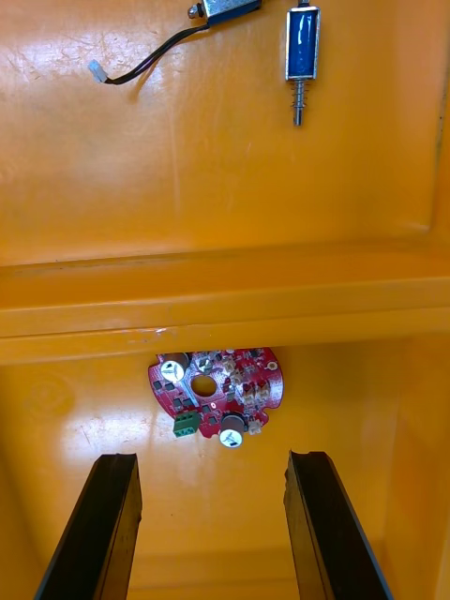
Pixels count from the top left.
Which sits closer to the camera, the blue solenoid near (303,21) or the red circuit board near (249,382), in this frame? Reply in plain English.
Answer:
The blue solenoid sits closer.
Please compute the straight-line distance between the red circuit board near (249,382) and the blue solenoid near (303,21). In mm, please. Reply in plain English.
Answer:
About 202 millimetres apart.
